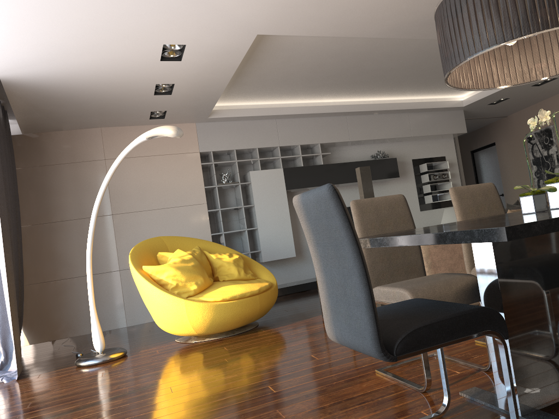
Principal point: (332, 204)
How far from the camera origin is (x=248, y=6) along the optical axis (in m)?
3.48

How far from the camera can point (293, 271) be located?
284 inches

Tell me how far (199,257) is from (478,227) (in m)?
3.78

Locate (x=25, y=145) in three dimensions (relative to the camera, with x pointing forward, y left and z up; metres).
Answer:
(5.78, 3.69, 0.71)

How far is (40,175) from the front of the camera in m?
5.80

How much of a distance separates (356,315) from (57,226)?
546 cm

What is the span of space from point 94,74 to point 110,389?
273 cm

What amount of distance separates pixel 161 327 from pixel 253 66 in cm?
285

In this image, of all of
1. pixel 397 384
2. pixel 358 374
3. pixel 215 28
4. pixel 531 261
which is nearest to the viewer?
pixel 531 261

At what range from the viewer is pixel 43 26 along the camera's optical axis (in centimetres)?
332

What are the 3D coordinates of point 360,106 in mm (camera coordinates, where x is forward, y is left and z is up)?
(7268, -421, 1485)

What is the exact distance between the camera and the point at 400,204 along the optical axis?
2.83m

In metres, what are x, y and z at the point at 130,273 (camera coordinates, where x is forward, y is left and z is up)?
(5.97, 2.51, -0.85)

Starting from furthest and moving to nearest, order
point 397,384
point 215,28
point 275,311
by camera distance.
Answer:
point 275,311
point 215,28
point 397,384

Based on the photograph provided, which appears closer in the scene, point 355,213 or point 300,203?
point 300,203

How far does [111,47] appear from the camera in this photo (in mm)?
3798

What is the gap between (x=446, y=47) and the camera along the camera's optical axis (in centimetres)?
206

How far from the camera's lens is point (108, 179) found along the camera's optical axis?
397 centimetres

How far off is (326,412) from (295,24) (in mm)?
2966

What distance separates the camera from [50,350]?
5.02 metres

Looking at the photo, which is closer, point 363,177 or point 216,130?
point 363,177

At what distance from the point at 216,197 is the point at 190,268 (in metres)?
2.32

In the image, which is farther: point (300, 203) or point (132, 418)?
point (132, 418)
